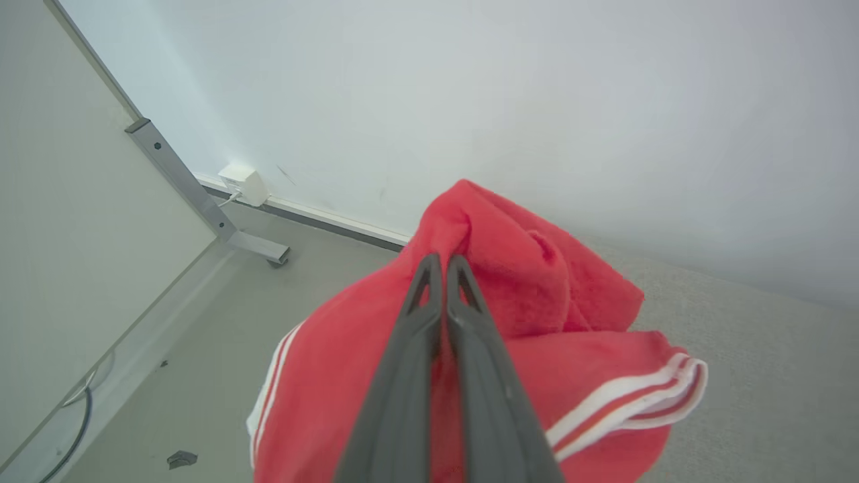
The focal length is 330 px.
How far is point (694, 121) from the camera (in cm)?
34.6
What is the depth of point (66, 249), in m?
0.535
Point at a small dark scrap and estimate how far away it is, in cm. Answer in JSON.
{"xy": [181, 459], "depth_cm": 56.4}
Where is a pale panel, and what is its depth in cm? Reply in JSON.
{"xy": [66, 235], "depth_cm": 52.9}
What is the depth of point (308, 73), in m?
0.531
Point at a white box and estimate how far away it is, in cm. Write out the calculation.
Pixel: (243, 184)
Opposite edges: (232, 164), (259, 205)
Size in pixels = √((259 - 232)² + (205 - 164)²) = 49 px
Actual size ≈ 12.0 cm
Depth = focal length · actual size / size in pixels = 330 · 12.0 / 49 = 80.8 cm
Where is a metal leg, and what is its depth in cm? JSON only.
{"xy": [194, 187], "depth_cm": 69.9}
